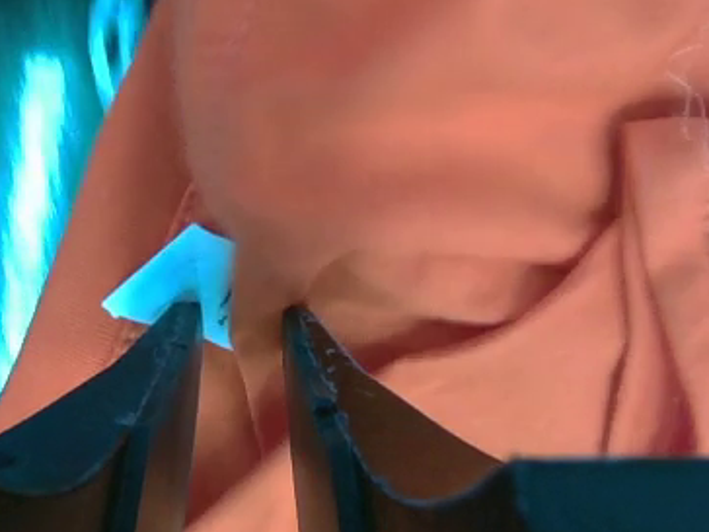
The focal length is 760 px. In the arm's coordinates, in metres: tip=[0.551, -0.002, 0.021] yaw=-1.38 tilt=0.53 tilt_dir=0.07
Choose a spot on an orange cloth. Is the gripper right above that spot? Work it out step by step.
Orange cloth: at (505, 86)
Where the gripper would land: (236, 323)
Error right in the image ≈ 0.046 m
Error up in the image ≈ 0.047 m
Image right, in the arm's axes = (cos(yaw), sin(yaw)) = (cos(-1.38), sin(-1.38)) = (0.190, -0.982)
Image up, in the arm's axes = (-sin(yaw), cos(yaw)) = (0.982, 0.190)
Move = error right · image right + error up · image up = 0.046 · (0.190, -0.982) + 0.047 · (0.982, 0.190) = (0.055, -0.036) m
New position = tip + move = (0.551, -0.002) + (0.055, -0.036) = (0.606, -0.038) m
Length of the move = √(0.055² + (-0.036)²) = 0.066 m
Lined up (within 0.02 m)? 0.066 ≥ 0.02, so no
